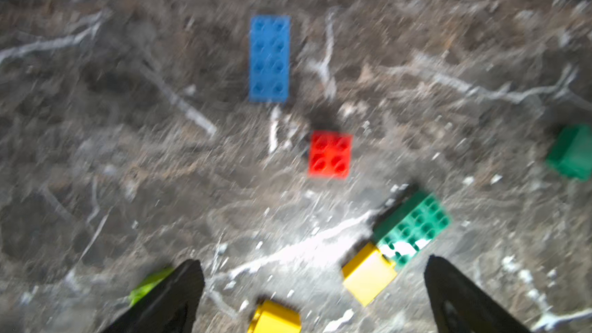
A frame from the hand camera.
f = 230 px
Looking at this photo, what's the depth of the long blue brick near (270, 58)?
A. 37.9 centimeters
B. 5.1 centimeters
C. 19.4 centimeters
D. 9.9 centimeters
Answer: C
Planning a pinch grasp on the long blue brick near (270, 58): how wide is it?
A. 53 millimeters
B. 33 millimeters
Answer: B
